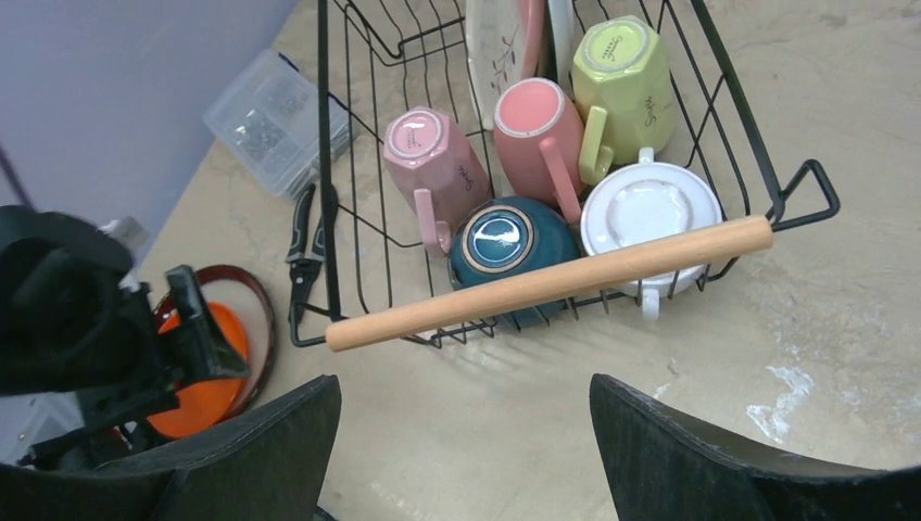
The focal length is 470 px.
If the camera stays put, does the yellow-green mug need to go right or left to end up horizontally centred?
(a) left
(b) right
a

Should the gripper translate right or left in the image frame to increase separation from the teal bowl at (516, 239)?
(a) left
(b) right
a

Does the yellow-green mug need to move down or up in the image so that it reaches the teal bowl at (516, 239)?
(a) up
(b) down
b

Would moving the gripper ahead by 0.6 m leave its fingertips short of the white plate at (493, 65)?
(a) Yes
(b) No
b

